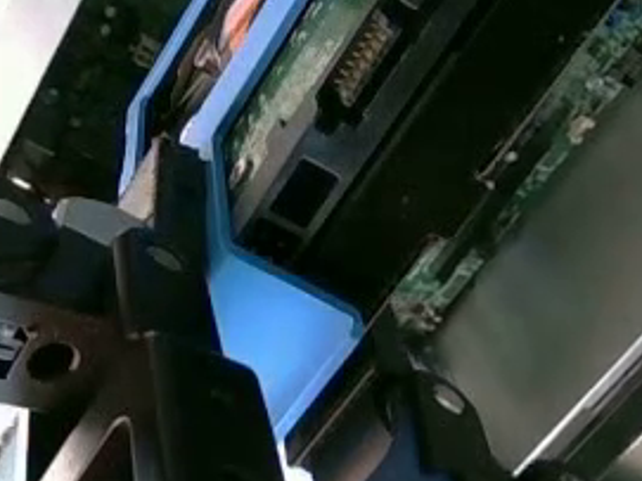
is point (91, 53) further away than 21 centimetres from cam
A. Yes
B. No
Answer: A
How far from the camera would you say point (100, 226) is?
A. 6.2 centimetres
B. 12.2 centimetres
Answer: B
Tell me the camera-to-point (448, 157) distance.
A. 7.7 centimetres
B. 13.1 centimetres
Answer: B
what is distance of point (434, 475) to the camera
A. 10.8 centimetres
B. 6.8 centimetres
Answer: A
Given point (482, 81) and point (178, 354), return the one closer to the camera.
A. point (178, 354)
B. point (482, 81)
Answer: A
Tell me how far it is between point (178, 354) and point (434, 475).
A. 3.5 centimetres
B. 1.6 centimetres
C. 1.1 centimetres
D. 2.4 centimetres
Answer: A
